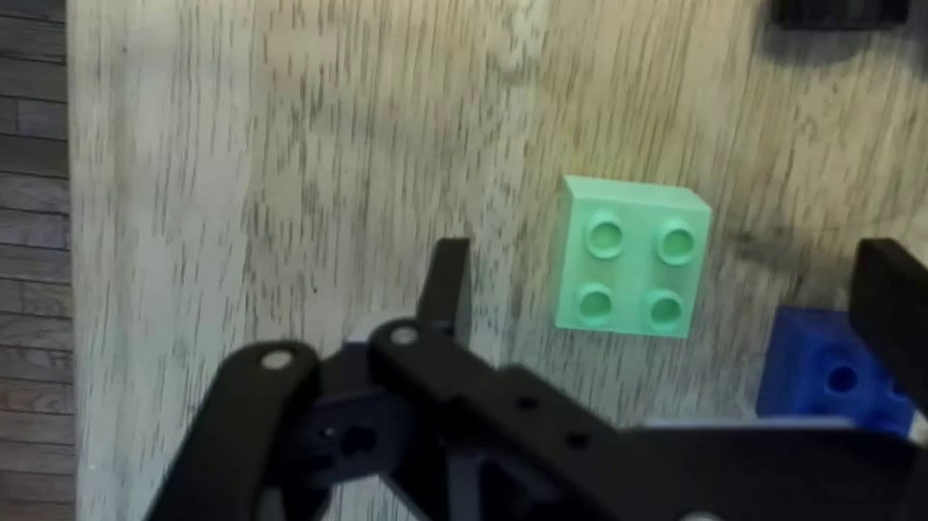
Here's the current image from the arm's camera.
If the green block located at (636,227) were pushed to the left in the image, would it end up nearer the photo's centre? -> Yes.
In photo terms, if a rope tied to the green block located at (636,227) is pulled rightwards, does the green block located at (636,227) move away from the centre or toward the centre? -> Away from the centre.
